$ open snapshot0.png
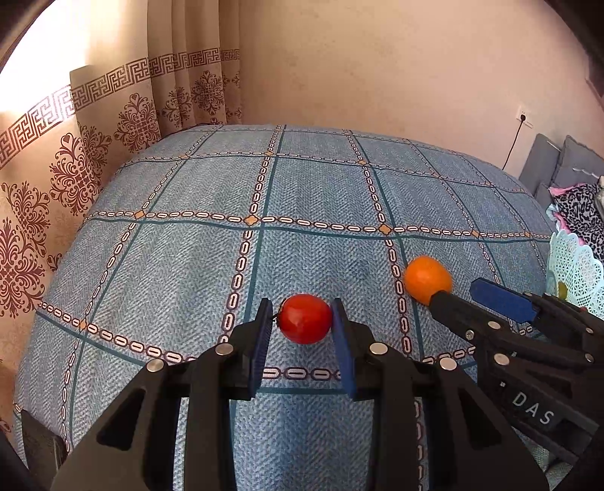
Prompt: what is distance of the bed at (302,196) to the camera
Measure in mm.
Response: The camera sees the bed at (302,196) at a depth of 236 millimeters.

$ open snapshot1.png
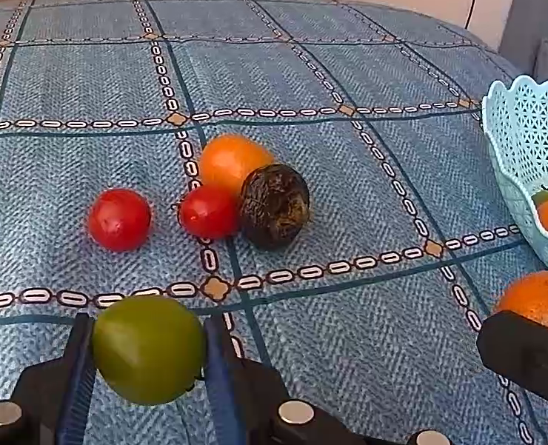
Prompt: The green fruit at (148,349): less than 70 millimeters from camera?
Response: No.

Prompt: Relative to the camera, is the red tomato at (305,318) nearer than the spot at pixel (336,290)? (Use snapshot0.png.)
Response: Yes.

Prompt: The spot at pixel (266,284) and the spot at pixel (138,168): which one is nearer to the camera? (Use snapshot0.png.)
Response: Comparing how far the spot at pixel (266,284) and the spot at pixel (138,168) are from the camera, the nearer is the spot at pixel (266,284).

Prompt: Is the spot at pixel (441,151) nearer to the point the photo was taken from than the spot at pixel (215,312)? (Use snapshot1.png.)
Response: No.

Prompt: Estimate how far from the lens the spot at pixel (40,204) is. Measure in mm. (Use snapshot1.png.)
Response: From where the picture was taken, the spot at pixel (40,204) is about 204 millimeters away.

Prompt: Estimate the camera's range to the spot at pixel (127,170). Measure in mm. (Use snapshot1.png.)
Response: Seen from the camera, the spot at pixel (127,170) lies at a depth of 243 millimeters.

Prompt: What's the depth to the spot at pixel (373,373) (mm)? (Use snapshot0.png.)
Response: The spot at pixel (373,373) lies at roughly 70 millimeters from the camera.

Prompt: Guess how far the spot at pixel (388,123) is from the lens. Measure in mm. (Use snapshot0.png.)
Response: The camera is separated from the spot at pixel (388,123) by 924 millimeters.

